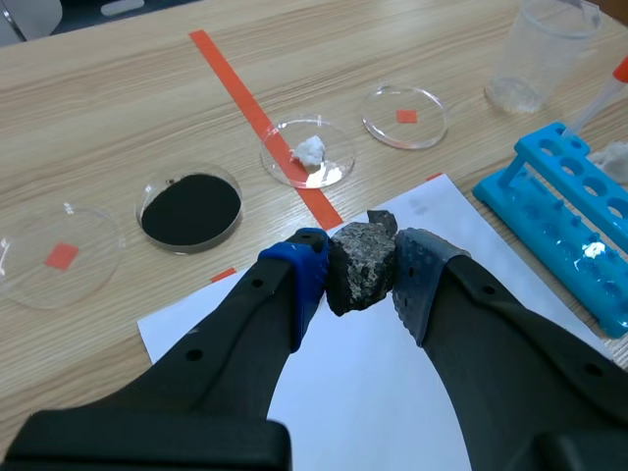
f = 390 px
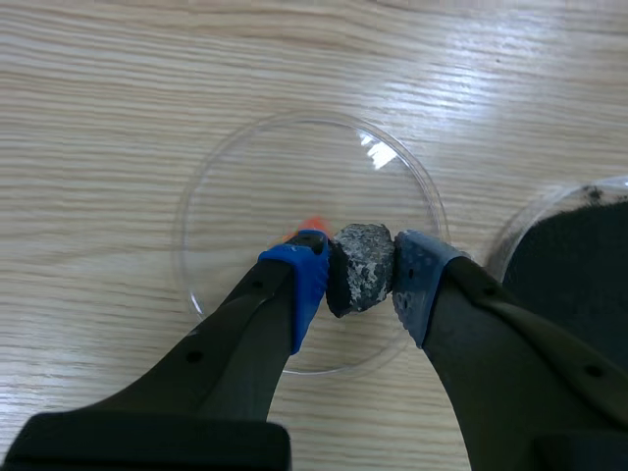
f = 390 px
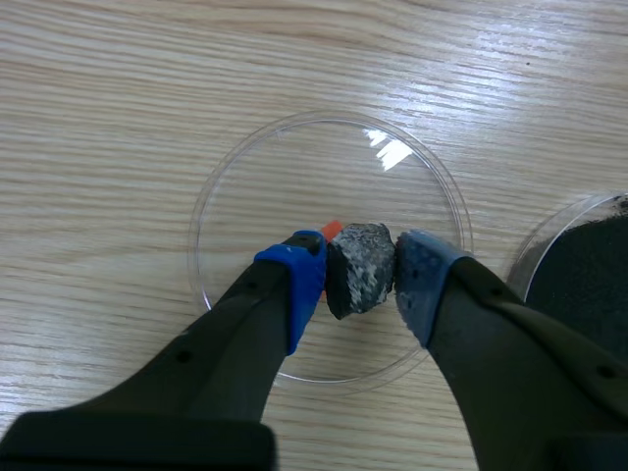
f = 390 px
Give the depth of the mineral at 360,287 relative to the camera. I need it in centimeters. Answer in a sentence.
The depth of the mineral at 360,287 is 12.9 cm.
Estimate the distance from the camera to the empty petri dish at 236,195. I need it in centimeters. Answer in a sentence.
The distance between the camera and the empty petri dish at 236,195 comes out to 13.6 cm.
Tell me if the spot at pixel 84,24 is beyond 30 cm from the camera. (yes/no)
no
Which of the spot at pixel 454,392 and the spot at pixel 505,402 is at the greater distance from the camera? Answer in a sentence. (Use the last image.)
Given the spot at pixel 454,392 and the spot at pixel 505,402, the farther one from the lens is the spot at pixel 454,392.
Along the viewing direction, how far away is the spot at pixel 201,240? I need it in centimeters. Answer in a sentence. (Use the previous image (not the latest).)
Looking through the camera, the spot at pixel 201,240 is about 14.0 cm away.
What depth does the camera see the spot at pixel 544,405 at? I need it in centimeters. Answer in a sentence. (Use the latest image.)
Seen from the camera, the spot at pixel 544,405 lies at a depth of 7.2 cm.
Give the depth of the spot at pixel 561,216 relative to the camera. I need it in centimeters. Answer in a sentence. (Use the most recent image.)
The spot at pixel 561,216 lies at roughly 14.2 cm from the camera.
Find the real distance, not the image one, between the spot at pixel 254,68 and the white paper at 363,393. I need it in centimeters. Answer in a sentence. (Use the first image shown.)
In the real scene, the spot at pixel 254,68 and the white paper at 363,393 are separated by 34.7 cm, point to point.
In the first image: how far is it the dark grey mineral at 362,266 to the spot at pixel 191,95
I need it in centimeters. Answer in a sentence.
A string stretched from the dark grey mineral at 362,266 to the spot at pixel 191,95 would measure 33.4 cm.
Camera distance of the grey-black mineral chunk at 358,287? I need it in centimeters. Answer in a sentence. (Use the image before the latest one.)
From the look of it, the grey-black mineral chunk at 358,287 is 13.3 cm from the camera.
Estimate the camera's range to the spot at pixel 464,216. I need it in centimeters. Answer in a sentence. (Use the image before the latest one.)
Relative to the camera, the spot at pixel 464,216 sits at a depth of 14.7 cm.
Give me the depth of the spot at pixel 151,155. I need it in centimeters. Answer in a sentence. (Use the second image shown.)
In camera coordinates, the spot at pixel 151,155 has a depth of 13.8 cm.
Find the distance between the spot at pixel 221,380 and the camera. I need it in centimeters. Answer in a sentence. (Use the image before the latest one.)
Looking through the camera, the spot at pixel 221,380 is about 7.2 cm away.
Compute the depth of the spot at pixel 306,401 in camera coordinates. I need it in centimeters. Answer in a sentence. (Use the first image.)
The camera sees the spot at pixel 306,401 at a depth of 25.1 cm.
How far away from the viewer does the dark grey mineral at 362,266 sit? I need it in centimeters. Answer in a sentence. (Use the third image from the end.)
The dark grey mineral at 362,266 has a depth from the camera of 13.1 cm.
